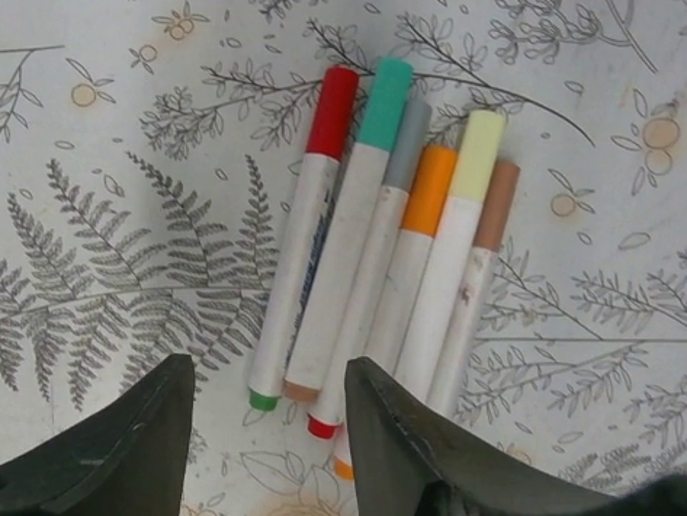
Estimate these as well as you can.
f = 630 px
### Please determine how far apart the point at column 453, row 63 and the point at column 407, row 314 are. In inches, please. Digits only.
3.6

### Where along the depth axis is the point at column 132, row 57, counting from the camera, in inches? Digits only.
8.7

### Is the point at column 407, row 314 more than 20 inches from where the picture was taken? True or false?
False.

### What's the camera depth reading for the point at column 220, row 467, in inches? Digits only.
9.1

